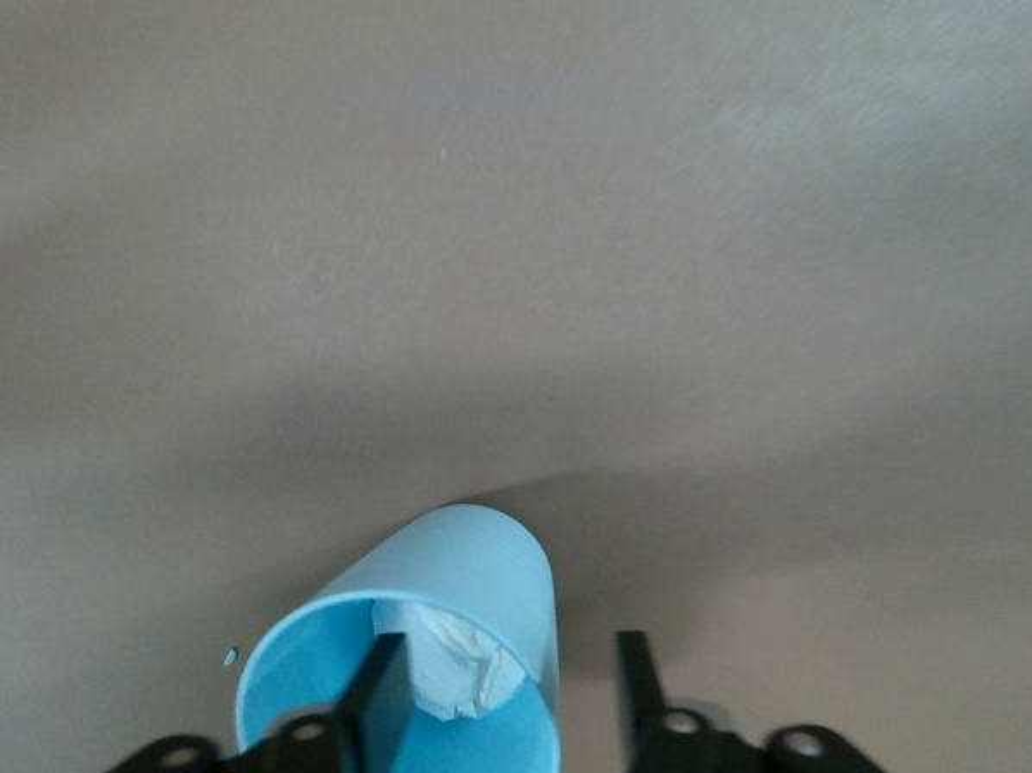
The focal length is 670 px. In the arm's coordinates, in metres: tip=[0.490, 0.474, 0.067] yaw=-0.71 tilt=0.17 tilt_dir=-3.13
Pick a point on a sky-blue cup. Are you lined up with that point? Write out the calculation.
Sky-blue cup: at (470, 561)
Spot straight below the gripper: (538, 577)
Error right in the image ≈ -0.013 m
Error up in the image ≈ 0.021 m
Image right, in the arm's axes = (cos(yaw), sin(yaw)) = (cos(-0.71), sin(-0.71)) = (0.758, -0.652)
Image up, in the arm's axes = (-sin(yaw), cos(yaw)) = (0.652, 0.758)
Move = error right · image right + error up · image up = -0.013 · (0.758, -0.652) + 0.021 · (0.652, 0.758) = (0.004, 0.024) m
New position = tip + move = (0.490, 0.474) + (0.004, 0.024) = (0.494, 0.498) m
Length of the move = √(0.004² + 0.024²) = 0.024 m
Lined up (within 0.02 m)? 0.024 ≥ 0.02, so no
